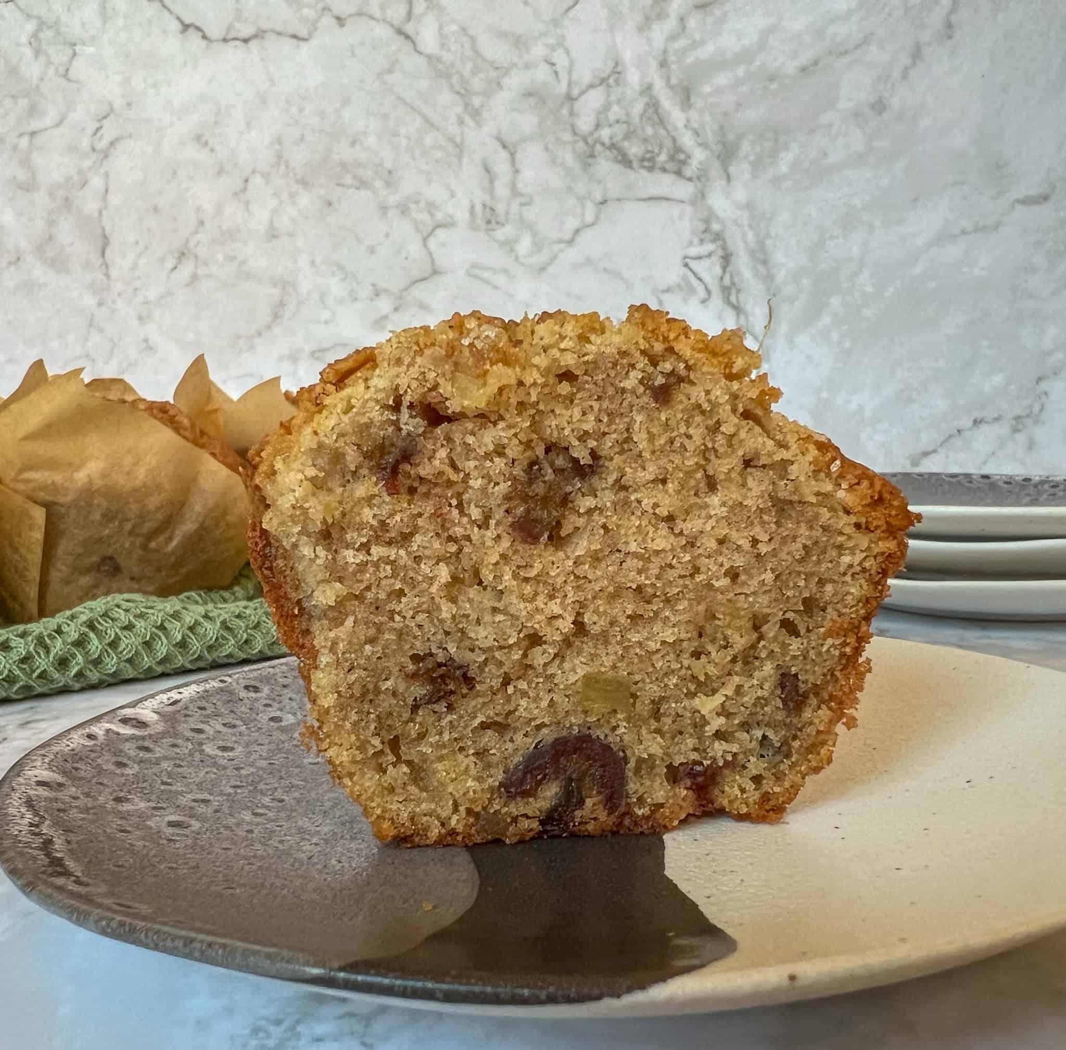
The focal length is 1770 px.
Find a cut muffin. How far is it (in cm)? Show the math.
Location: (569, 578)
Edge pixels: (250, 541), (873, 610)
Size in the image = √((873 − 250)² + (610 − 541)²) = 627 px
Physical size ≈ 7.4 cm
Distance from the camera = focal length × physical size / size in the image = 1770 × 7.4 / 627 = 20.9 cm
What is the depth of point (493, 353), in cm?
20.2
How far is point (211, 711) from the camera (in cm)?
23.9
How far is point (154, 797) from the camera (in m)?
0.21
